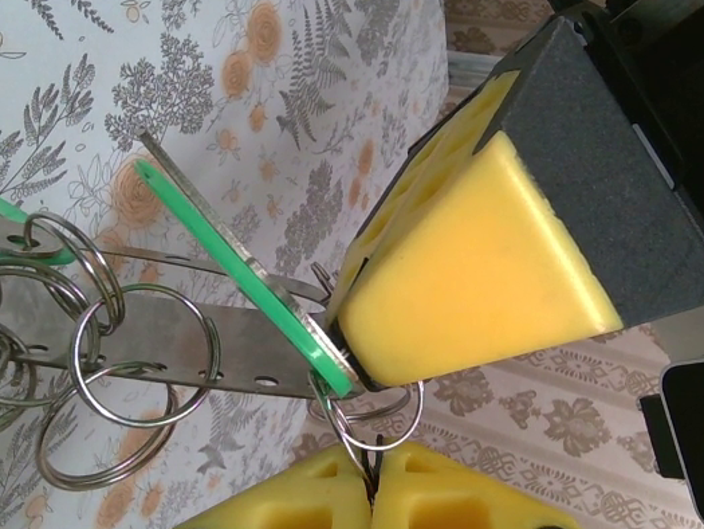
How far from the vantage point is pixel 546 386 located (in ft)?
2.044

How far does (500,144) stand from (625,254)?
28 mm

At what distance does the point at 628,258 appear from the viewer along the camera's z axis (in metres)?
0.083

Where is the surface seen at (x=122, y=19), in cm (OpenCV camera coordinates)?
(-11.2, -12.0, 25.8)

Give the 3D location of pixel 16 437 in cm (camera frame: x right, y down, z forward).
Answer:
(-16.8, 8.6, 26.2)

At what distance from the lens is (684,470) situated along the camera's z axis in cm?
12.7

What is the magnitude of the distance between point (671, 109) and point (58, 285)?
4.99 inches

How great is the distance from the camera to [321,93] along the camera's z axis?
45.8 cm

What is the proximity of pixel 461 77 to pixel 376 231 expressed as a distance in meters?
0.837

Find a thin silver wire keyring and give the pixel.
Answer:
(413, 418)

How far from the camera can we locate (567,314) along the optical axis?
3.02 inches

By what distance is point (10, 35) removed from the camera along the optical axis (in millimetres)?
213

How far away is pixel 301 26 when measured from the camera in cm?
40.0

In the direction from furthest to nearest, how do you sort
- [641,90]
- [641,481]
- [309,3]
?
[641,481] > [309,3] > [641,90]

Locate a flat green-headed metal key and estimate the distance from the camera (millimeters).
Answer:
[232, 259], 77 millimeters

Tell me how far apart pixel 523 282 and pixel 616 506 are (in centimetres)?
59.6

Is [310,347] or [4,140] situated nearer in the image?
[310,347]

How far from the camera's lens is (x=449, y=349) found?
80 mm

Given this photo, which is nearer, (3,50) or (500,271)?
(500,271)
